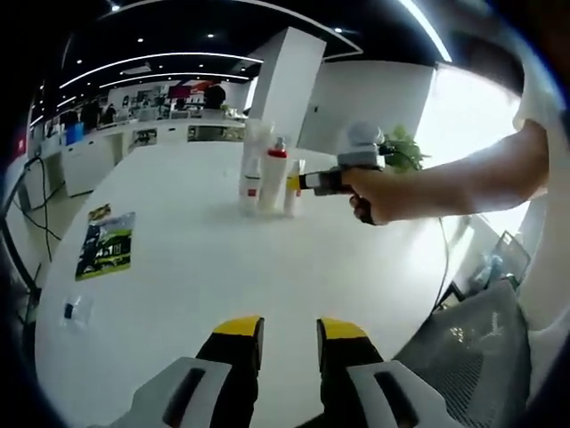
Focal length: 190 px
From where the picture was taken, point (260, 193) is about 394 mm away.
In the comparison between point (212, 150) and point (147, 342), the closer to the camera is point (147, 342).
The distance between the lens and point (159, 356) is 127 mm.
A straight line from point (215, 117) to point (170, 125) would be 1318 mm long.
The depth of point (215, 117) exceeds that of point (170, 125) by 1062 mm.
